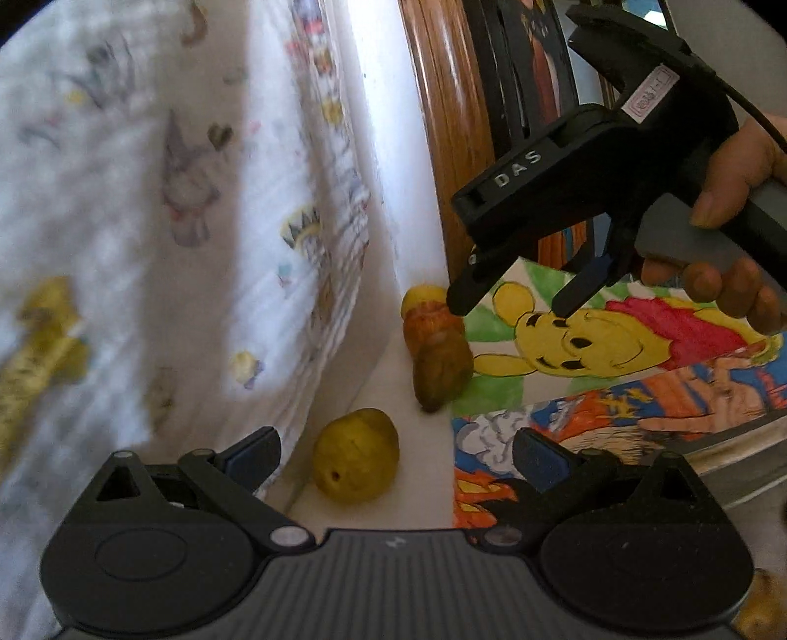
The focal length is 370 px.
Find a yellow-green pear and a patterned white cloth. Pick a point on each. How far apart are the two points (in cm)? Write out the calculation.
Yellow-green pear: at (355, 455), depth ≈ 20.6 cm
Patterned white cloth: at (163, 207), depth ≈ 11.5 cm
Difference in the image plane ≈ 13.7 cm
Depth difference = 20.6 - 11.5 = 9.1 cm
Total distance = √(difference in the image plane² + depth difference²) = √(13.7² + 9.1²) = 16.4 cm
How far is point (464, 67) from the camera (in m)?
0.334
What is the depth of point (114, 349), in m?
0.086
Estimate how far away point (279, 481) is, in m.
0.213
